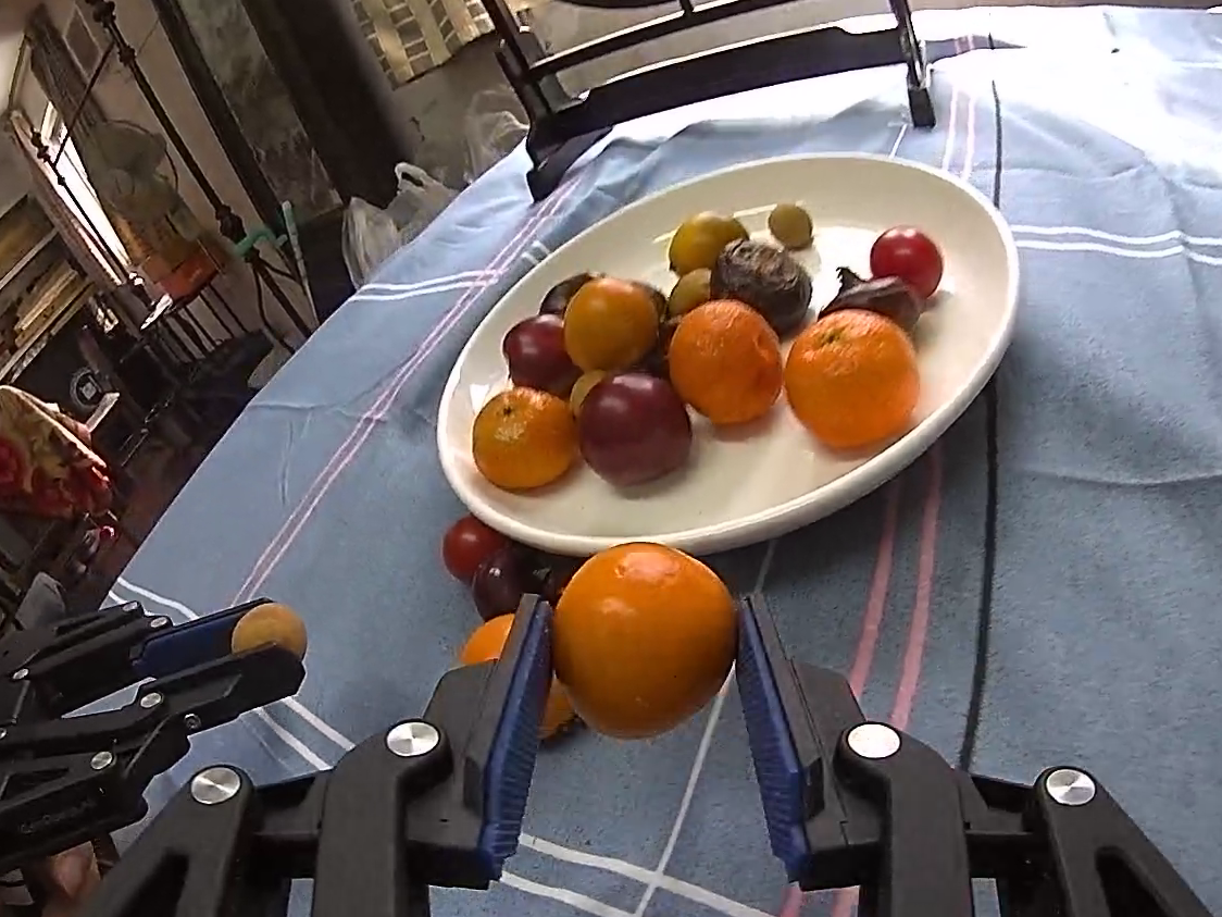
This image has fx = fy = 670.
Query: If the photo is revealed on screen with a downward wipe, which of the orange fruit located at (x=644, y=624) or the red tomato located at (x=903, y=251) shows up first? Format: JSON
Result: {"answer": "the red tomato"}
Query: When the wrist drifts left in the image from above the red tomato located at (x=903, y=251), is it going toward or away from the orange fruit located at (x=644, y=624)? Format: JSON
Result: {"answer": "toward"}
Query: In a horizontally mirrored copy of this shot, the orange fruit located at (x=644, y=624) sits on which side of the red tomato located at (x=903, y=251), right or left? Format: JSON
Result: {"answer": "right"}
